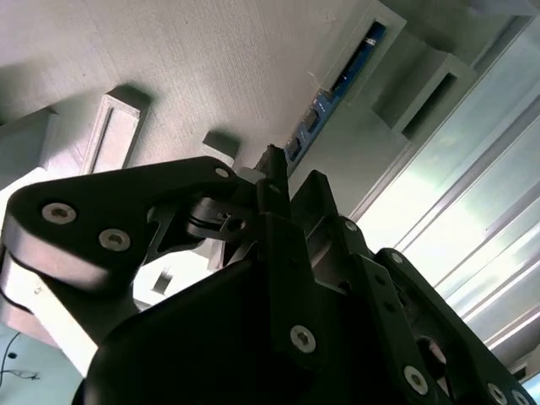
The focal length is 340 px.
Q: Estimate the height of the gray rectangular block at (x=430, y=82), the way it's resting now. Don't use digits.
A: Three centimetres
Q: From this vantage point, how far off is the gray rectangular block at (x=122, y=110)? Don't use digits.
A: Fifteen centimetres
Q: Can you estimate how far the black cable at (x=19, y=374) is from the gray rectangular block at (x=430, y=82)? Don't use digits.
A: Two hundred four centimetres
